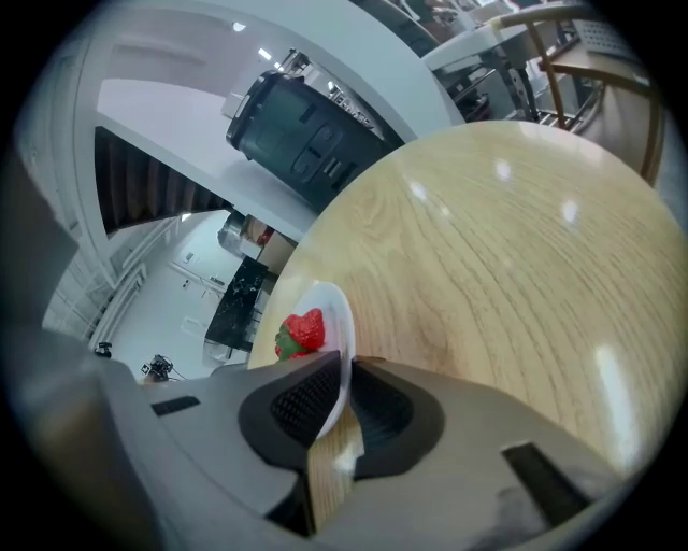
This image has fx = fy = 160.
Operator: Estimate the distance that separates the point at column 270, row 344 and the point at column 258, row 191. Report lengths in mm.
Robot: ~948 mm
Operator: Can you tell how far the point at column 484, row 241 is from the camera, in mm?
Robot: ~80 mm
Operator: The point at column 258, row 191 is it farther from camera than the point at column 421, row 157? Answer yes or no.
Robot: Yes
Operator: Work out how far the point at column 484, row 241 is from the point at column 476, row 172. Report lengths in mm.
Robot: ~71 mm
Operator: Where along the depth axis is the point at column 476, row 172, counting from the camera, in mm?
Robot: ~100 mm
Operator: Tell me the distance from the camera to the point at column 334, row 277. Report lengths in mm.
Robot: ~196 mm
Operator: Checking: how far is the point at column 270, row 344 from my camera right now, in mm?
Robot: ~260 mm
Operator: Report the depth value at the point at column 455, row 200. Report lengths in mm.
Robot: ~108 mm
